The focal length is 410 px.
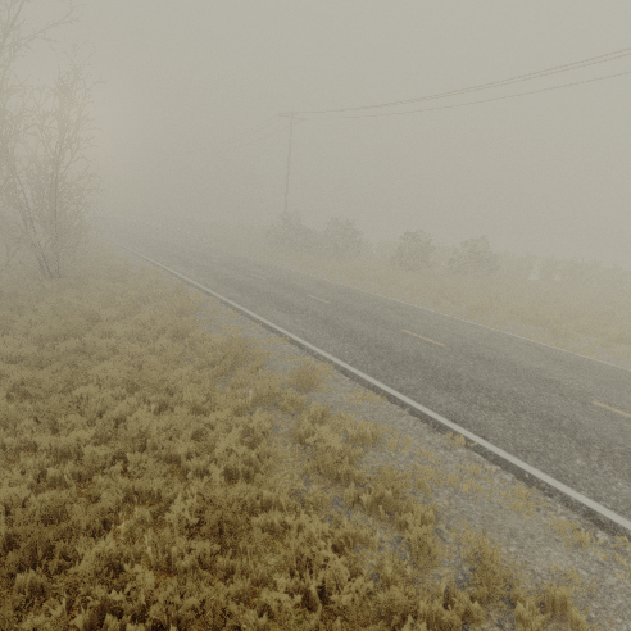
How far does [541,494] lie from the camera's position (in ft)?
23.7

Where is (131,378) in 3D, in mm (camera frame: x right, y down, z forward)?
(-4416, 1506, 9540)

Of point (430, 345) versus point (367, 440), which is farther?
point (430, 345)

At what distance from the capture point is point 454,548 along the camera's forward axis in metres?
6.01

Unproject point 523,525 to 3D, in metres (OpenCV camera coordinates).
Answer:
(3.04, 3.08, 6.56)

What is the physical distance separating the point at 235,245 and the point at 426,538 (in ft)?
113

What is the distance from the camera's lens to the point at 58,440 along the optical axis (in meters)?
7.25

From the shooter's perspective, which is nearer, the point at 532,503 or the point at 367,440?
the point at 532,503

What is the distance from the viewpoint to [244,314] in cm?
1618

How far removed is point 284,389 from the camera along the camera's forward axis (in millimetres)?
10277

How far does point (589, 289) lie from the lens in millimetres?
23471

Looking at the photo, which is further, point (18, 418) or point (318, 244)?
point (318, 244)

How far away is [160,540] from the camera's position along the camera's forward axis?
5.52m

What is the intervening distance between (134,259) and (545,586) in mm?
29110

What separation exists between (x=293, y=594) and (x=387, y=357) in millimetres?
7746

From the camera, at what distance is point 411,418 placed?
366 inches

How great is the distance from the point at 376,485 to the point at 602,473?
4055 mm

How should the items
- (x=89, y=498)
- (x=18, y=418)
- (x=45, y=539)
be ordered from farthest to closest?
(x=18, y=418) > (x=89, y=498) > (x=45, y=539)

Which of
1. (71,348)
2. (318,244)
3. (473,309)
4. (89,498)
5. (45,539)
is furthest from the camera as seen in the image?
(318,244)

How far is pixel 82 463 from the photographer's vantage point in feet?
23.7

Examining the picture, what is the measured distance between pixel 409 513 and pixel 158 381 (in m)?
6.17
